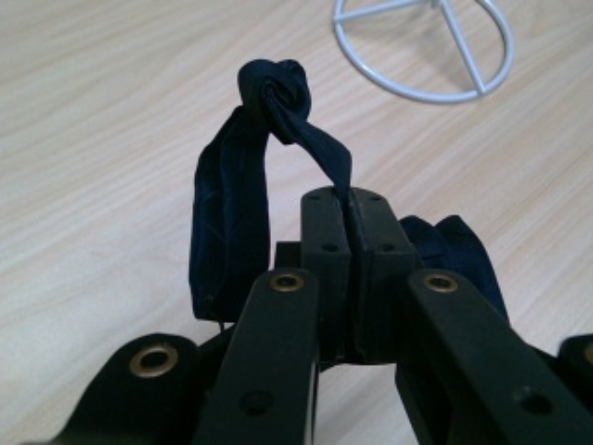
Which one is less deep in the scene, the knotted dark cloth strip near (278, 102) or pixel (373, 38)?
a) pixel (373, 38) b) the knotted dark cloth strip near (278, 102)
b)
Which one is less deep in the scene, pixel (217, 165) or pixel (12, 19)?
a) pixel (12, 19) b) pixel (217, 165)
b)
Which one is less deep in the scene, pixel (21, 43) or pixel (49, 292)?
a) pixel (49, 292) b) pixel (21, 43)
a)
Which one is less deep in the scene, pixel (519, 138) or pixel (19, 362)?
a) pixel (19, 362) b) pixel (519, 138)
a)
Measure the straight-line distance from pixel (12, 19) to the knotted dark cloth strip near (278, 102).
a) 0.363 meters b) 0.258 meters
b)
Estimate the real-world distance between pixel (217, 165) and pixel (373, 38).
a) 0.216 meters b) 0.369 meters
a)
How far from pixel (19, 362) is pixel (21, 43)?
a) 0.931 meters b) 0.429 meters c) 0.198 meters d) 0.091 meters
c)
